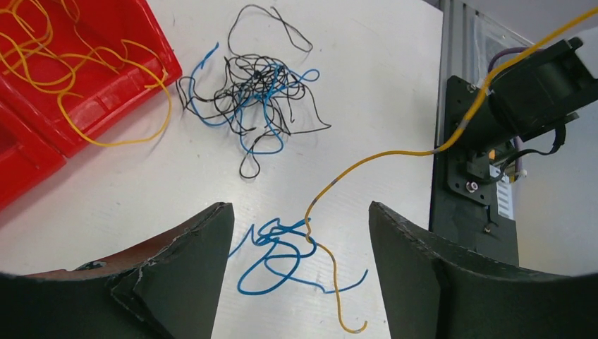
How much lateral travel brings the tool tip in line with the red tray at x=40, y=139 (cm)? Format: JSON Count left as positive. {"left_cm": 17.8}
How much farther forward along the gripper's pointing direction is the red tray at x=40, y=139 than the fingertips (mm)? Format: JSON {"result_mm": 67}
